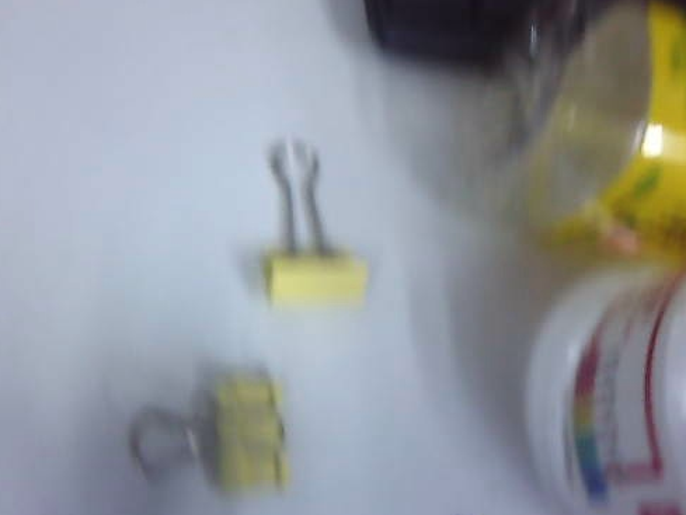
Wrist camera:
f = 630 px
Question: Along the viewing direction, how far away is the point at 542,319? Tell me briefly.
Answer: Roughly 0.194 metres from the viewpoint.

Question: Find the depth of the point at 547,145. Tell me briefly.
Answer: Approximately 0.169 metres.

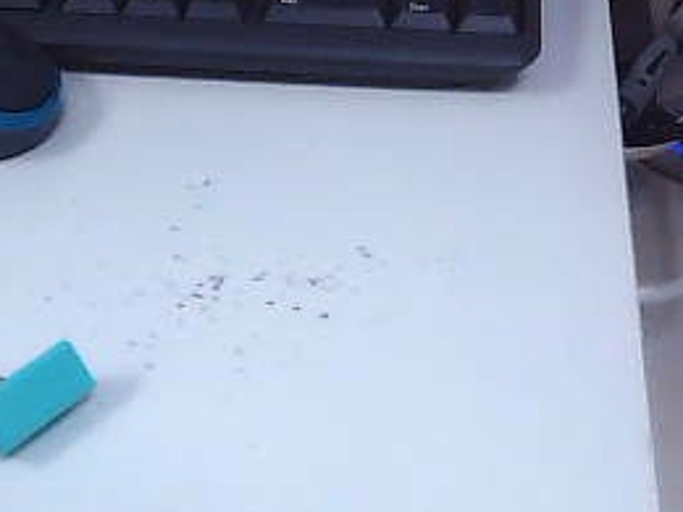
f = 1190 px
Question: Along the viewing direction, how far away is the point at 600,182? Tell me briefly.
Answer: Roughly 0.325 metres from the viewpoint.

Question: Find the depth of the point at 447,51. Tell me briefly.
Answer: Approximately 0.357 metres.

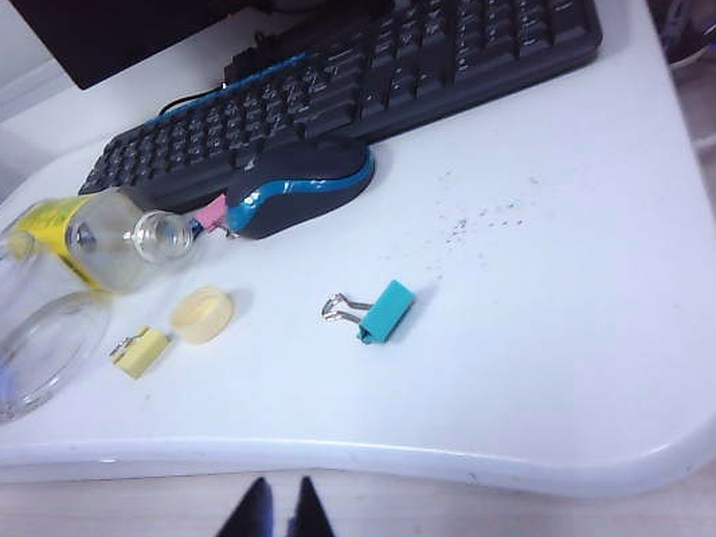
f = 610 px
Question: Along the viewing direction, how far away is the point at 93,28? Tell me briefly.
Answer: Roughly 0.540 metres from the viewpoint.

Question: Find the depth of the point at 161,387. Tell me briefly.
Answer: Approximately 0.306 metres.

